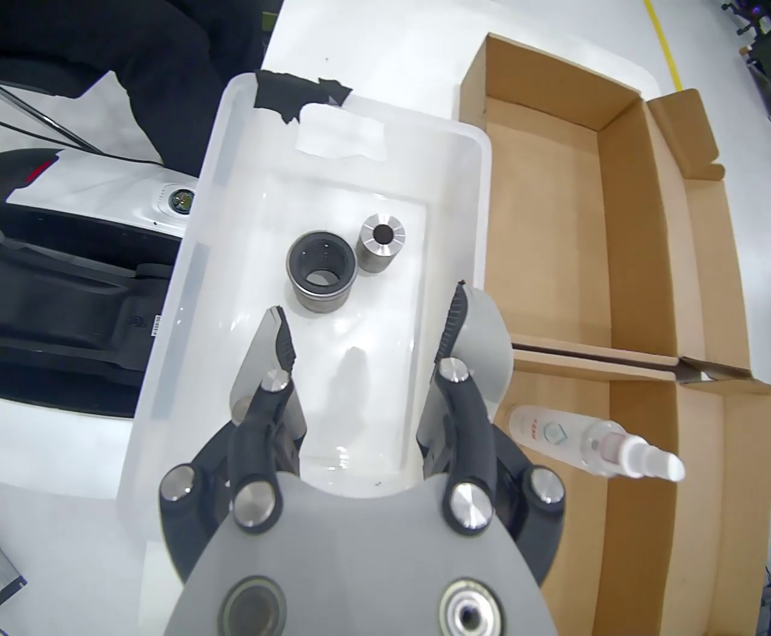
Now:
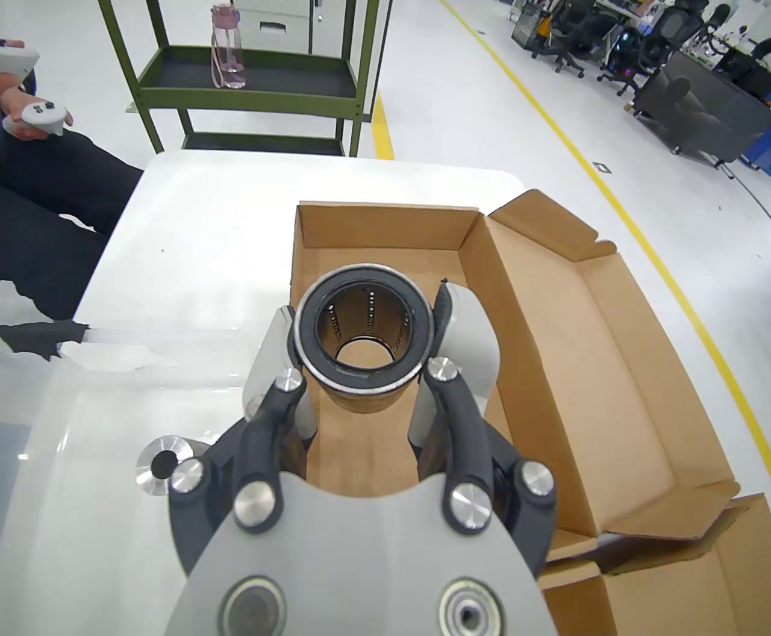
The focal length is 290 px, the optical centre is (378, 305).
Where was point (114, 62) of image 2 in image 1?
out of view
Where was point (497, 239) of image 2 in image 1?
[650, 128]
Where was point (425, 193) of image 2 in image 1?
hidden
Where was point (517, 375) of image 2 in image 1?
[634, 246]
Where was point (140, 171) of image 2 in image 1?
out of view
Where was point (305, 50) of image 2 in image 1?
out of view
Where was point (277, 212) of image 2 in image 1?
[437, 45]
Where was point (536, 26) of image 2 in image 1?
out of view
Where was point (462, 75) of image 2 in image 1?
out of view
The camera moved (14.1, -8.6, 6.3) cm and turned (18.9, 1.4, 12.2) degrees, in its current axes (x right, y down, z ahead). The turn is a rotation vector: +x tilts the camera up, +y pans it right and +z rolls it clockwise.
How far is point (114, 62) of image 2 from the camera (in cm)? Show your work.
In image 1: out of view, so can't triangulate
Estimated depth ≈ 161.8 cm
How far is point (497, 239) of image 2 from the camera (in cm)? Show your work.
In image 1: (650, 128)
Lens distortion: too large to triangulate
Estimated depth ≈ 31.3 cm
